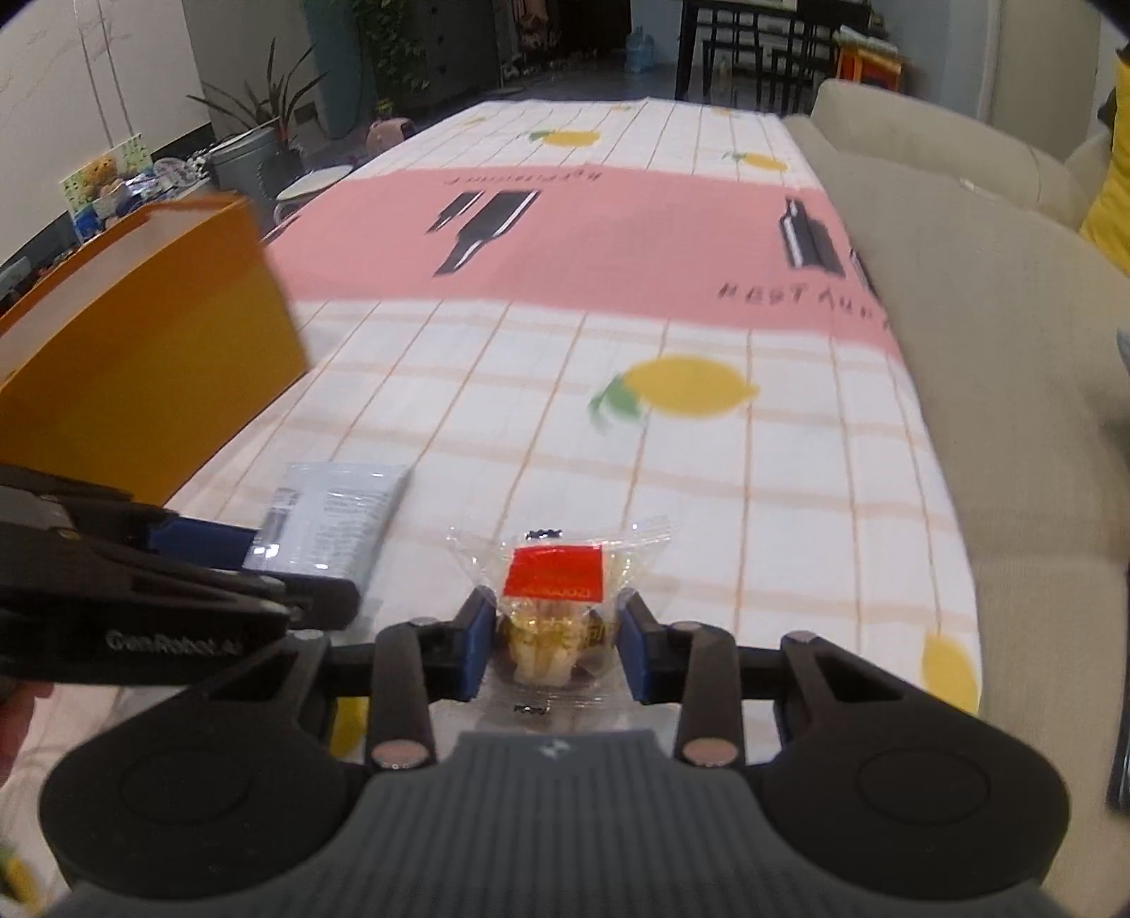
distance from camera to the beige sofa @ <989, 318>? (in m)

around 0.275 m

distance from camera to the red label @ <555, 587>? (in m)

around 0.118 m

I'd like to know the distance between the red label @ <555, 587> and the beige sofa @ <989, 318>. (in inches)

around 15.1 in

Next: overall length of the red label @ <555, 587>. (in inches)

around 0.9 in

